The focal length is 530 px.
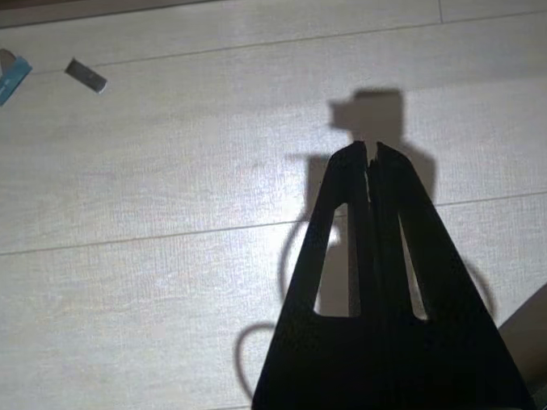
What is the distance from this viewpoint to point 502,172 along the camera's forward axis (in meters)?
0.548

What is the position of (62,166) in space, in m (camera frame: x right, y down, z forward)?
(-0.232, -0.044, 0.606)

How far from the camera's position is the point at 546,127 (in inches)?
21.26

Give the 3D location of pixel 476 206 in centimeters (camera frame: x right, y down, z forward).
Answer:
(22.0, 0.1, 55.3)

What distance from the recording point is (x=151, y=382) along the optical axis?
1.974 feet

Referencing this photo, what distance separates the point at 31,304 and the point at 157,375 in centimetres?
16.2

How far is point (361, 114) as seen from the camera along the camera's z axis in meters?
0.563

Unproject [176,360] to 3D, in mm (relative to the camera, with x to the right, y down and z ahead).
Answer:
(-105, 170, 597)

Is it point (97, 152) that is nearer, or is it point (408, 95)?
point (408, 95)

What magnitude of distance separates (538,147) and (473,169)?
7.5 centimetres

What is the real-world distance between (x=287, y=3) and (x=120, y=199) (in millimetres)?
283

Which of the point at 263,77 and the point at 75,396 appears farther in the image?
the point at 75,396

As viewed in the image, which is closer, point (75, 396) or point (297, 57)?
point (297, 57)

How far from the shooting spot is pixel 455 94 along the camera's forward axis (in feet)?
1.804

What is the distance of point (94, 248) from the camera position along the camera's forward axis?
605mm

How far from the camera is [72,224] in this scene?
0.607m

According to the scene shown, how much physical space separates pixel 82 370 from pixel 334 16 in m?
0.479

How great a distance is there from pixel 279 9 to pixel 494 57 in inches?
9.42

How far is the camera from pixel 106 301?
0.605 metres

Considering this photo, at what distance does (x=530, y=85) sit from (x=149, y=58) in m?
0.417

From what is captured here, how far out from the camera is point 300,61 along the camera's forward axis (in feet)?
1.864
